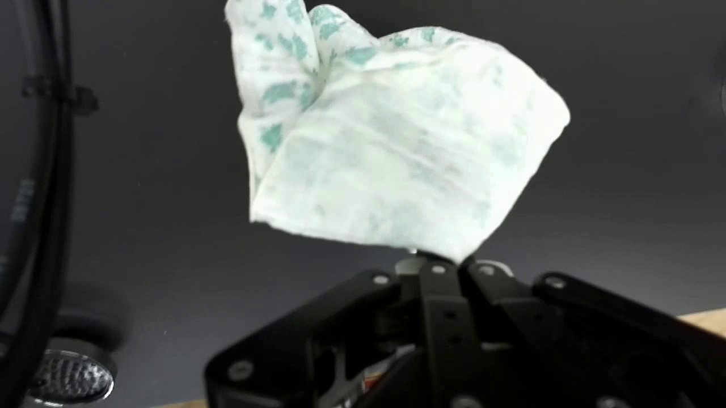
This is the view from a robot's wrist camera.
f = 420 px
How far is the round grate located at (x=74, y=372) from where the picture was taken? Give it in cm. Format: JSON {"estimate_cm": 41}
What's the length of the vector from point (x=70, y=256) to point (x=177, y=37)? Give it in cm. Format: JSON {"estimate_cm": 22}
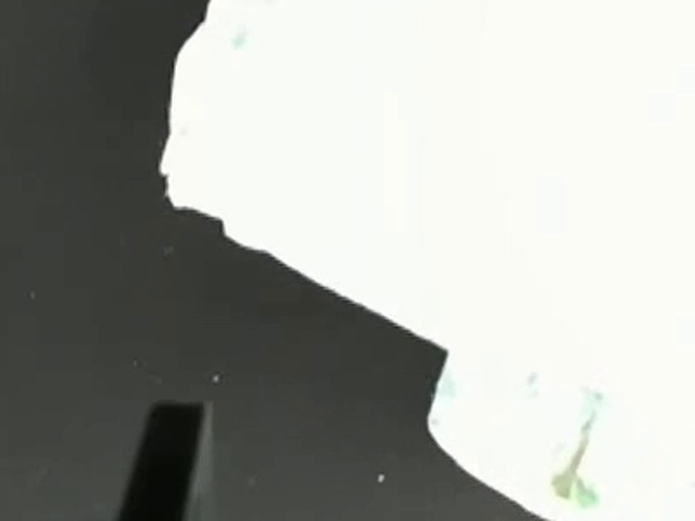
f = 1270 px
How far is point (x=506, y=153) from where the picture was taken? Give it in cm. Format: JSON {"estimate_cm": 30}
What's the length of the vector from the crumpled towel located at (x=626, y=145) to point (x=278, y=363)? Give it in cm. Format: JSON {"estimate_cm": 11}
